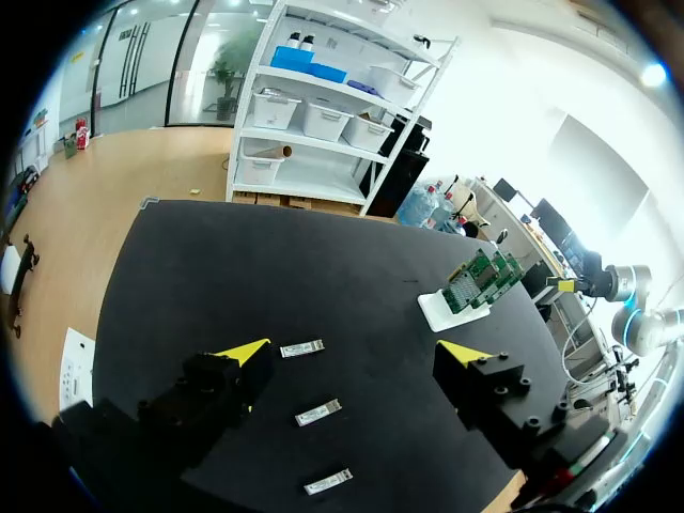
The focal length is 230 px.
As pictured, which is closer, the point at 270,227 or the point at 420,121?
the point at 270,227

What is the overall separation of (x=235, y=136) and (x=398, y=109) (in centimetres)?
108.3

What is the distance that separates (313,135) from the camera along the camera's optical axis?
128.2 centimetres

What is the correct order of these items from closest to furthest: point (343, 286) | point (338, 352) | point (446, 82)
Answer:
point (338, 352) < point (343, 286) < point (446, 82)

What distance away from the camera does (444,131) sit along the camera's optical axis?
1978 millimetres

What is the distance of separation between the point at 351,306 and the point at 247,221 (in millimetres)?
236

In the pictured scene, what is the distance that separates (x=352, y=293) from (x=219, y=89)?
349.9 centimetres

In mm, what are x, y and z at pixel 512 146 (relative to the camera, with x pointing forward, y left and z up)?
(2262, -2247, 1610)

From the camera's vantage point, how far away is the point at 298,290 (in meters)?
0.327

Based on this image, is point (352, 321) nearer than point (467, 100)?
Yes

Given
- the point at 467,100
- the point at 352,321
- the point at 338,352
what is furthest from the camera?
the point at 467,100

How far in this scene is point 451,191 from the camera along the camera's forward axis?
2271 mm

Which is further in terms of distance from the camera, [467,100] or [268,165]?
[467,100]

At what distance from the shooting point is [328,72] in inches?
38.32

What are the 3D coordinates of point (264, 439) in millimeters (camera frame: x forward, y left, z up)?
(170, 94, -191)

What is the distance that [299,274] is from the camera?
1.139 ft

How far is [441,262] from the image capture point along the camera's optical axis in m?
0.552

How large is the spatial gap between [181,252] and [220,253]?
2.64 inches

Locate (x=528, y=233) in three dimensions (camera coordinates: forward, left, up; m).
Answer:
(1.945, -1.973, 0.313)

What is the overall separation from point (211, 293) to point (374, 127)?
1.508m

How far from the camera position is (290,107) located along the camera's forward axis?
43.60 inches

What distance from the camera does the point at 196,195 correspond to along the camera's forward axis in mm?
1329

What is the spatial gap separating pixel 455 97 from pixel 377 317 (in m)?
2.420
